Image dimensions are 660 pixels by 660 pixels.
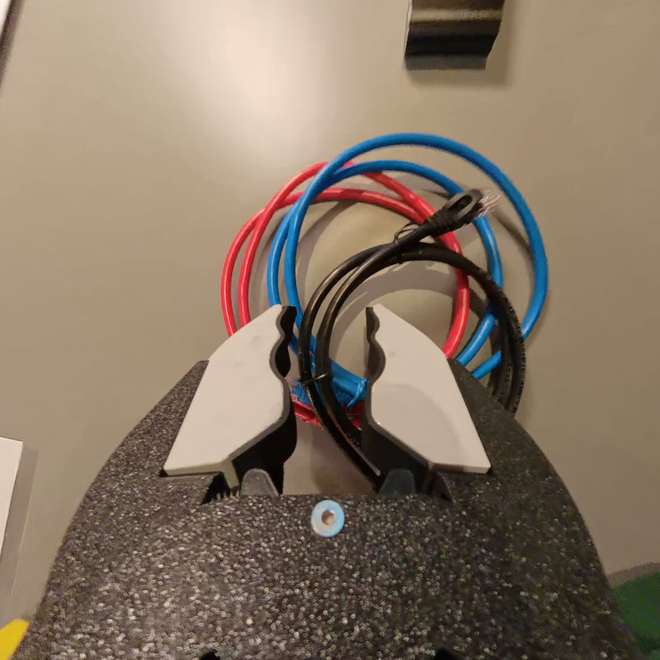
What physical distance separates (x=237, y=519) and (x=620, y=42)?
0.982 feet

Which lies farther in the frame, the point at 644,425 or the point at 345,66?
the point at 345,66

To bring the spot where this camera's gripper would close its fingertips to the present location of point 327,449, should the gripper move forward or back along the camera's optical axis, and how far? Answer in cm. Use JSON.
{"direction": "forward", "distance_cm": 3.0}

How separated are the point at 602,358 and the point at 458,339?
0.277 feet

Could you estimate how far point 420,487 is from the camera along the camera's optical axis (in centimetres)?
6.5

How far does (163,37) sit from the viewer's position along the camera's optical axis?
192 millimetres

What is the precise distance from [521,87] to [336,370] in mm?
204

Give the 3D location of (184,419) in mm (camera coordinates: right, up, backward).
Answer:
(-38, -23, -72)

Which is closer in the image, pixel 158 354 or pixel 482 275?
pixel 482 275

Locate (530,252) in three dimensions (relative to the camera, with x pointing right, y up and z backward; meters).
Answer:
(0.119, 0.046, -0.164)

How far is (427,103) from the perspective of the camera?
0.569ft

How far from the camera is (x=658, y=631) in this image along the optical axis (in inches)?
5.39

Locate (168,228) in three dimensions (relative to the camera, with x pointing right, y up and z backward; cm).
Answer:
(-10.9, 6.9, -18.7)

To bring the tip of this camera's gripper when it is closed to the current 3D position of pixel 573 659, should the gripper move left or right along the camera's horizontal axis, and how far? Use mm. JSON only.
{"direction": "right", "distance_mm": 32}

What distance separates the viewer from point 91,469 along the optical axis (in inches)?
7.34

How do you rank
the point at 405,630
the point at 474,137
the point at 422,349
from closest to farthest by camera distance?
1. the point at 405,630
2. the point at 422,349
3. the point at 474,137

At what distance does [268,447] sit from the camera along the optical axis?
0.221 ft

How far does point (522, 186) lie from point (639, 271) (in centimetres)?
8.1

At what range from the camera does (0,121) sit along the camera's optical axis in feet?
0.662

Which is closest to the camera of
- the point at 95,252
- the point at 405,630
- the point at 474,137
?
the point at 405,630

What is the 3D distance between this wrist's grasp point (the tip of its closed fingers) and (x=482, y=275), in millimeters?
82

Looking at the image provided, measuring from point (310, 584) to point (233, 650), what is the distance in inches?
0.47

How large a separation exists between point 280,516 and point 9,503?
0.882ft

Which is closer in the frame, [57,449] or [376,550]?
[376,550]

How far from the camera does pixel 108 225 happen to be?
191 millimetres

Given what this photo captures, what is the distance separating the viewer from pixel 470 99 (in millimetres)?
171

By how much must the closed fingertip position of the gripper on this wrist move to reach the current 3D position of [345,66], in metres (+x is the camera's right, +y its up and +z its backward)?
(0.011, 0.160, -0.036)
